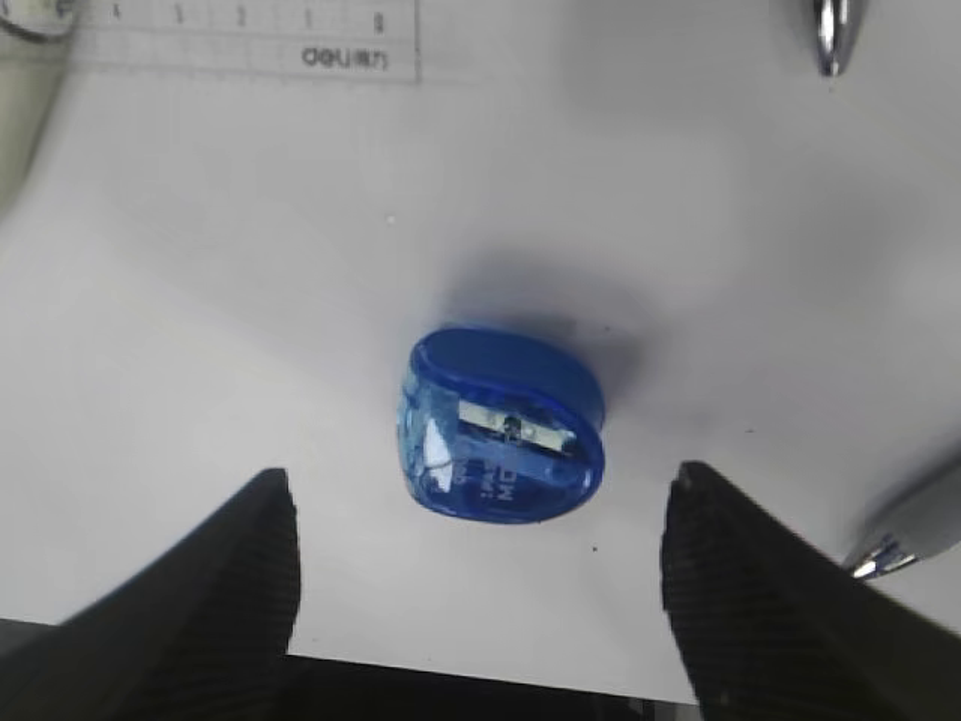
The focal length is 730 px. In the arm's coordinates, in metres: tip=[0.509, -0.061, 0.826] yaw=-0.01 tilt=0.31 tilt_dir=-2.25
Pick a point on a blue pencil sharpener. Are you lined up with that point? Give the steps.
Blue pencil sharpener: at (502, 412)
Going straight down, the gripper lands at: (492, 414)
Offset right in the image ≈ 0.002 m
Offset up in the image ≈ 0.001 m
Image right, in the arm's axes = (cos(yaw), sin(yaw)) = (cos(-0.01), sin(-0.01)) = (1.000, -0.010)
Image up, in the arm's axes = (-sin(yaw), cos(yaw)) = (0.010, 1.000)
Move = offset right · image right + offset up · image up = 0.002 · (1.000, -0.010) + 0.001 · (0.010, 1.000) = (0.002, 0.001) m
Goal = tip + move = (0.509, -0.061) + (0.002, 0.001) = (0.511, -0.060) m
Distance to move = √(0.002² + 0.001²) = 0.002 m
Lined up (within 0.02 m)? 0.002 < 0.02, so yes
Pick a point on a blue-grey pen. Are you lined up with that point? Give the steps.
Blue-grey pen: at (919, 526)
Going straight down, the gripper lands at: (492, 414)
Offset right in the image ≈ 0.084 m
Offset up in the image ≈ -0.023 m
Image right, in the arm's axes = (cos(yaw), sin(yaw)) = (cos(-0.01), sin(-0.01)) = (1.000, -0.010)
Image up, in the arm's axes = (-sin(yaw), cos(yaw)) = (0.010, 1.000)
Move = offset right · image right + offset up · image up = 0.084 · (1.000, -0.010) + (-0.023) · (0.010, 1.000) = (0.084, -0.024) m
Goal = tip + move = (0.509, -0.061) + (0.084, -0.024) = (0.593, -0.085) m
Distance to move = √(0.084² + (-0.024)²) = 0.087 m
Lined up (within 0.02 m)? 0.087 ≥ 0.02, so no
